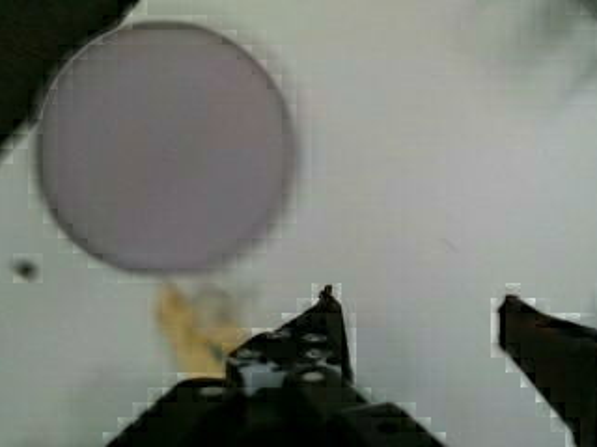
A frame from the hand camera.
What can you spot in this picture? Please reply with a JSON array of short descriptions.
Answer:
["round greyish-purple disc", "blurry yellow object", "black gripper fingers", "small dark spot", "pale surface"]
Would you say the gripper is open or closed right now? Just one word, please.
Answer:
Open
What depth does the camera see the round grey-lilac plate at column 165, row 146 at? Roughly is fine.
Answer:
around 479 mm
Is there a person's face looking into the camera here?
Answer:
No, there isn't.
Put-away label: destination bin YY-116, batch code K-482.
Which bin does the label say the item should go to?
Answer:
YY-116
